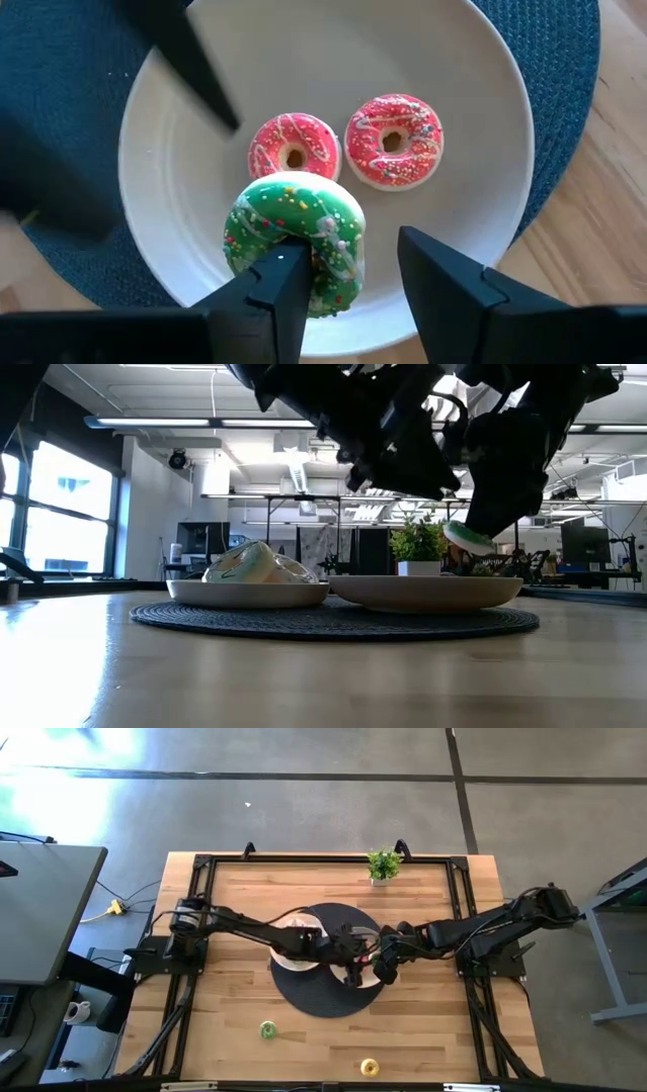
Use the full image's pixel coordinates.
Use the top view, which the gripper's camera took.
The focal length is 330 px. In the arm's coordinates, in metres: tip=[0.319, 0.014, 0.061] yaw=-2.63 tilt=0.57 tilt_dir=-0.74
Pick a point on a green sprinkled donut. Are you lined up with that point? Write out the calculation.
Green sprinkled donut: pixel (293, 229)
Where the gripper would land: (360, 237)
Error right in the picture ≈ -0.017 m
Error up in the picture ≈ 0.002 m
Picture right, in the arm's axes = (cos(yaw), sin(yaw)) = (cos(-2.63), sin(-2.63)) = (-0.872, -0.490)
Picture up, in the arm's axes = (-sin(yaw), cos(yaw)) = (0.490, -0.872)
Move = error right * picture right + error up * picture up = -0.017 * (-0.872, -0.490) + 0.002 * (0.490, -0.872) = (0.016, 0.007) m
Goal = tip + move = (0.319, 0.014) + (0.016, 0.007) = (0.335, 0.021) m
Distance to move = sqrt(0.016^2 + 0.007^2) = 0.017 m
Lined up (within 0.02 m)? 0.017 < 0.02, so yes
